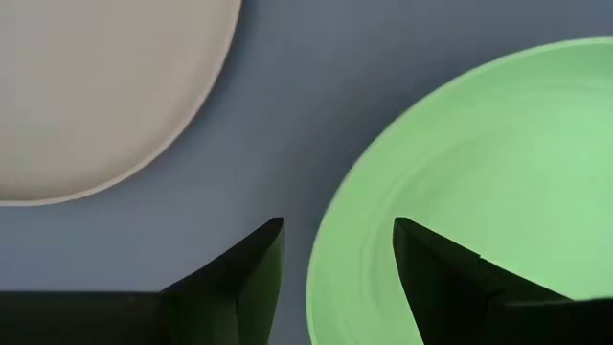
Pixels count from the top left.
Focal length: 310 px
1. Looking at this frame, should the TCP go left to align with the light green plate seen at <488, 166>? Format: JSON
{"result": false}
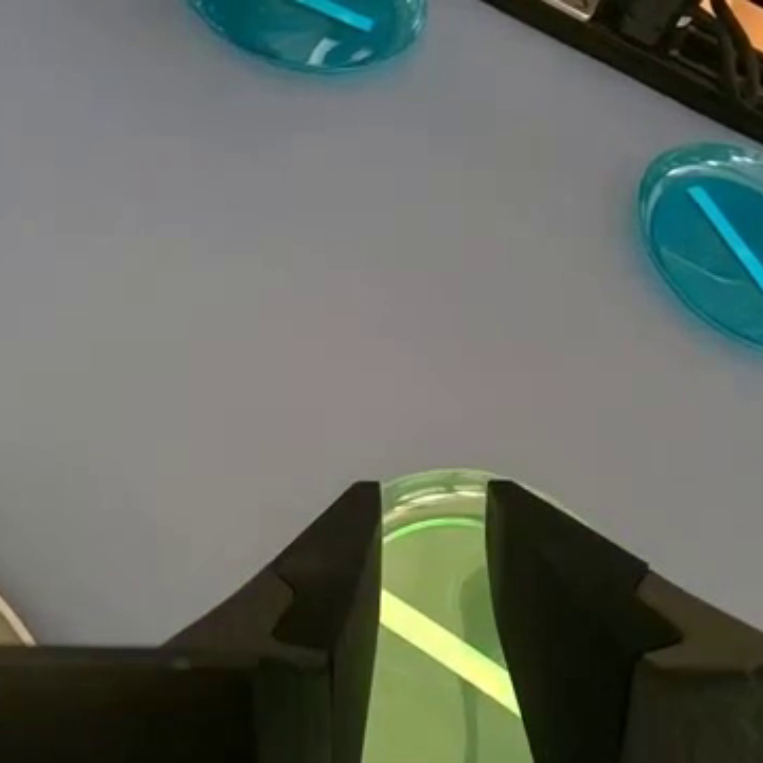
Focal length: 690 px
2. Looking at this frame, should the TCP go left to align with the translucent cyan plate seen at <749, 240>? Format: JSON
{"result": false}
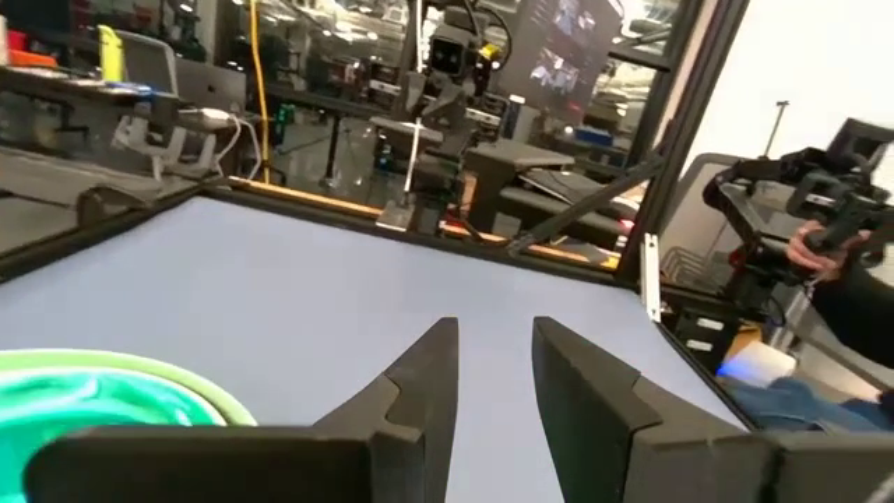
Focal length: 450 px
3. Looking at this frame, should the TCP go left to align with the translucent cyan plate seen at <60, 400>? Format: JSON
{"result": true}
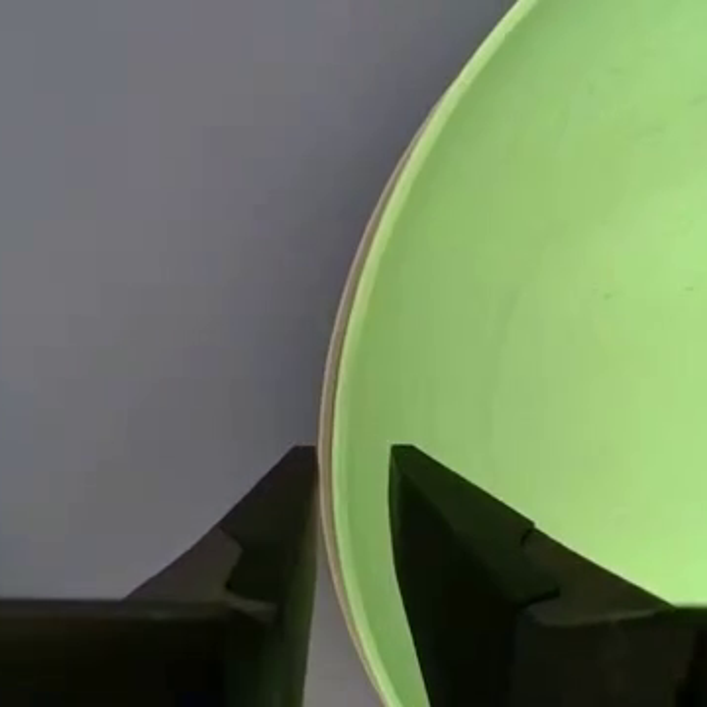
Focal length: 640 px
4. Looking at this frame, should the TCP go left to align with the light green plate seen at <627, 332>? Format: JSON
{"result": false}
